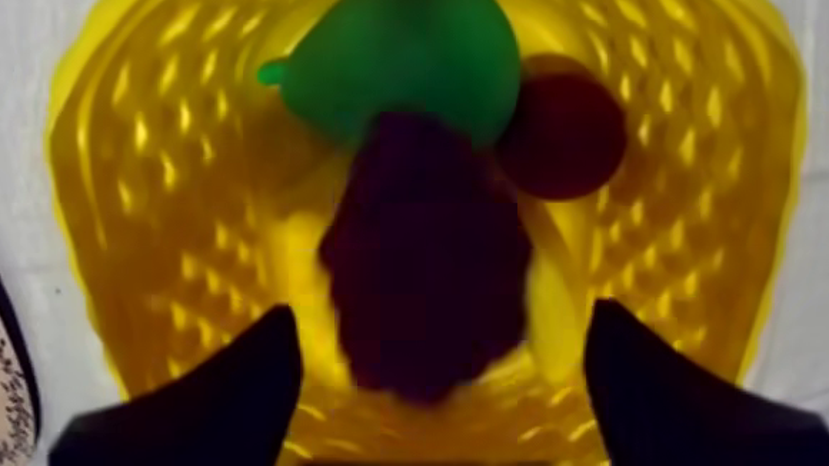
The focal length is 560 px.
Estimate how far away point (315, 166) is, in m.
0.197
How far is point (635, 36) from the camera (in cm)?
17.4
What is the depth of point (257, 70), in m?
0.179
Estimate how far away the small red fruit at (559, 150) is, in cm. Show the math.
True size ≈ 4.7 cm
Opposite edges: (540, 197), (591, 76)
Size in the image = √((591 - 540)² + (197 - 76)²) = 131 px
Distance = focal length × true size / size in the image = 560 × 4.7 / 131 = 20.1 cm
